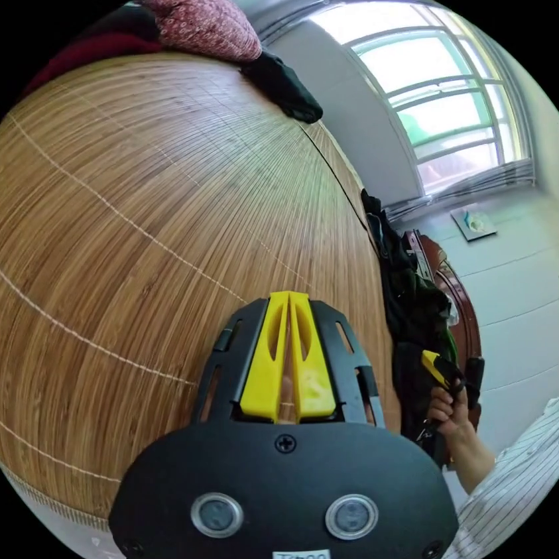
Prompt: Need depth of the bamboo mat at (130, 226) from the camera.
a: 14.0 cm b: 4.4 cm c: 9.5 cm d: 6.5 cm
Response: c

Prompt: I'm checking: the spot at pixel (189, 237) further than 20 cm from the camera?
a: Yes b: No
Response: b

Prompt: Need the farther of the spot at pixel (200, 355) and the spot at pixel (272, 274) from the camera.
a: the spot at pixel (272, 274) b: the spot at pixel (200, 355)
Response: a

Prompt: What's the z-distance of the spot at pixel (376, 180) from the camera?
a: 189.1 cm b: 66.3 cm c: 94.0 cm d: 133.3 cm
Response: a

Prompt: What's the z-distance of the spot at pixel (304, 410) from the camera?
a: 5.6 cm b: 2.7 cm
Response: a

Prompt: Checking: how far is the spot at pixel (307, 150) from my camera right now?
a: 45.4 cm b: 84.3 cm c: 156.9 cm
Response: a

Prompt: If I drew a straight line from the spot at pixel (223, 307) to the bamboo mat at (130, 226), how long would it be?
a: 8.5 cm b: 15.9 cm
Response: a

